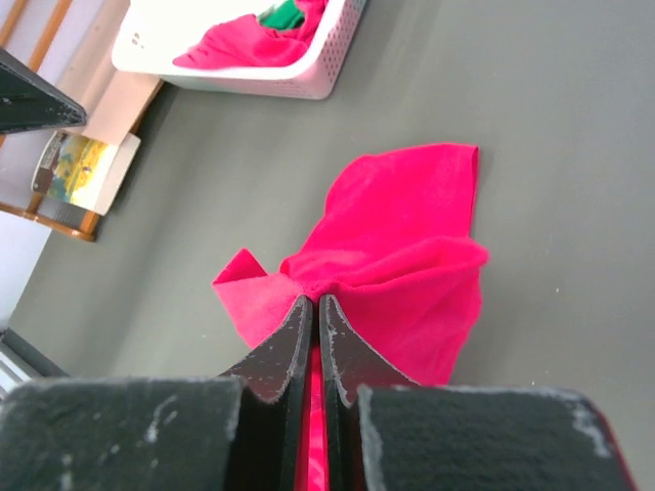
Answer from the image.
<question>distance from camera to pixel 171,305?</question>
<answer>Estimated at 53.4 cm.</answer>
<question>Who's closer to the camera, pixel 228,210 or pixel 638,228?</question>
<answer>Pixel 638,228 is closer to the camera.</answer>
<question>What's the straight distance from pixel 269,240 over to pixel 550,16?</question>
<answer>roughly 39.6 cm</answer>
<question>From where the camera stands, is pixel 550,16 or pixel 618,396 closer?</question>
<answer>Pixel 618,396, by the look of it.</answer>
